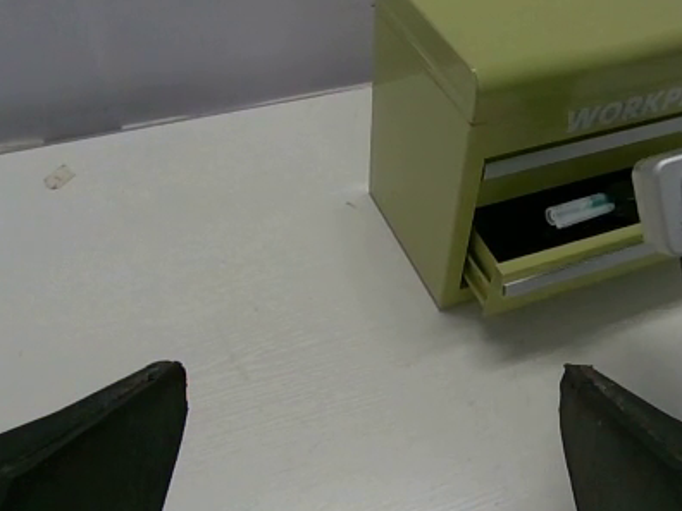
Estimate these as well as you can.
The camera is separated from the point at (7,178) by 0.63 metres.
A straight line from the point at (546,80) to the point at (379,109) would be 0.17 metres long.
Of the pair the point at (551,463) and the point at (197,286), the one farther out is the point at (197,286).
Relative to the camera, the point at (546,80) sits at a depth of 0.40 metres.
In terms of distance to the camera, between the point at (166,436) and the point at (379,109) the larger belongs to the point at (379,109).
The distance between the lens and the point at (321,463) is 0.44 metres.
